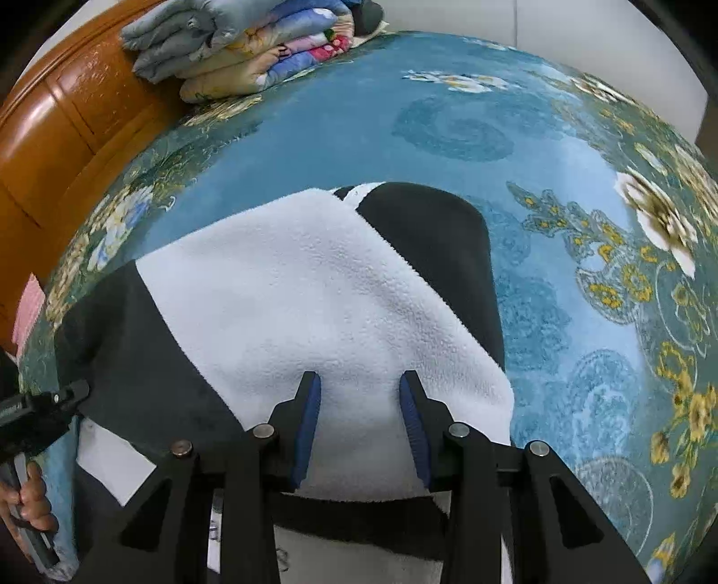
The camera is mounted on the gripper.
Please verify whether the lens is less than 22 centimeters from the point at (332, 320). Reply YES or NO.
YES.
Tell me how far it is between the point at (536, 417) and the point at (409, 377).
It's about 9.1 centimeters.
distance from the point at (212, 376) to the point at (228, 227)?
About 8.7 centimeters.
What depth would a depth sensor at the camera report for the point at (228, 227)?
It's about 14.9 centimeters away.
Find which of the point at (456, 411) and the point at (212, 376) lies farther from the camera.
The point at (212, 376).
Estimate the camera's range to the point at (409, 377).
About 11.2 centimeters from the camera.
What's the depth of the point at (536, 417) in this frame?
The camera is 12.7 centimeters from the point at (536, 417).
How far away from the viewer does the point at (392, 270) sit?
The depth is 12.6 centimeters.
